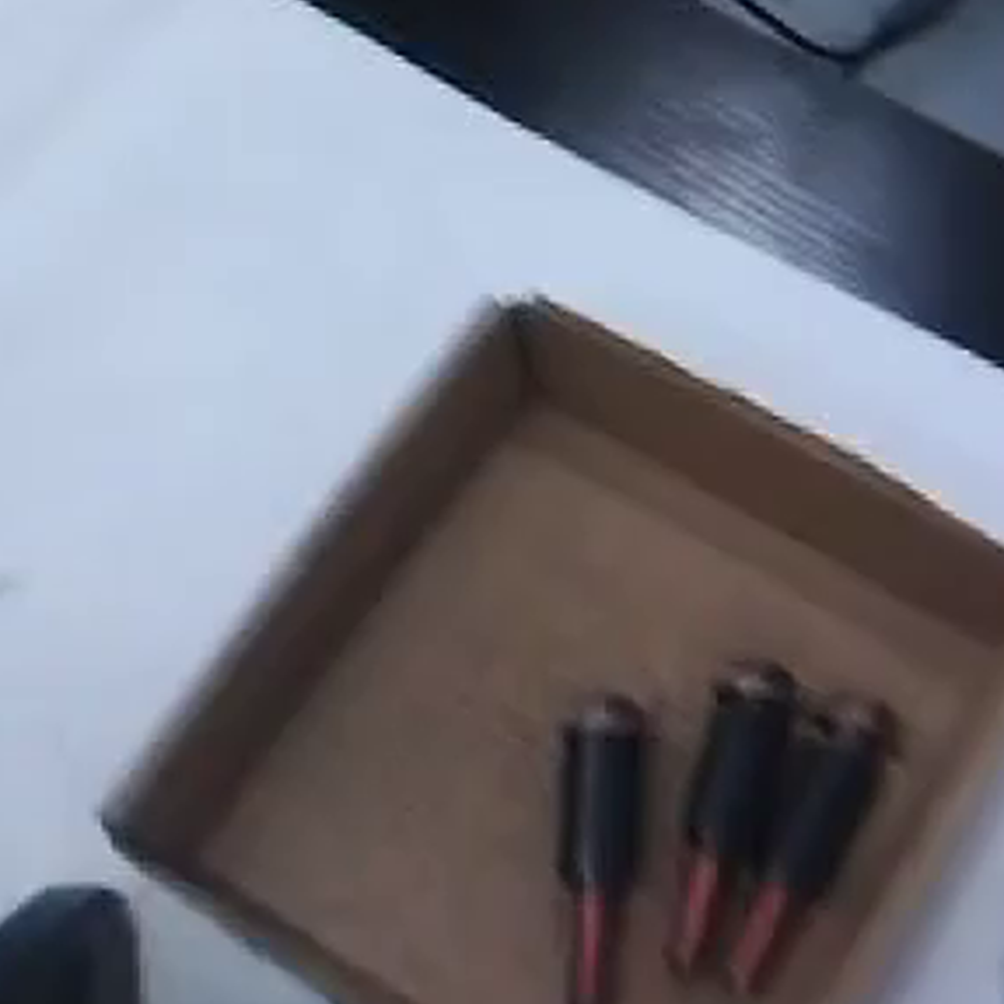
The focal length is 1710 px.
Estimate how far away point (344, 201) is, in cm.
45.6
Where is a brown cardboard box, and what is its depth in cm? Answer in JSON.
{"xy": [362, 687], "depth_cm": 40.7}
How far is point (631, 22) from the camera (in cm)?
47.9
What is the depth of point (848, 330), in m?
0.443
